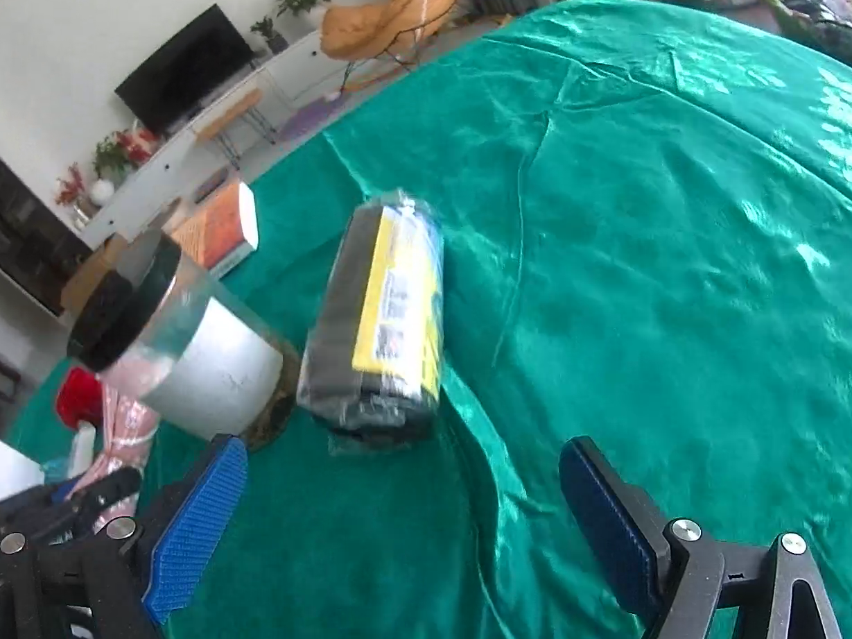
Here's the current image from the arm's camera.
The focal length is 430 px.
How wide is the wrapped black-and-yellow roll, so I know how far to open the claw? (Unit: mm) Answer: 56
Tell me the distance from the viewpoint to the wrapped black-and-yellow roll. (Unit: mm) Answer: 174
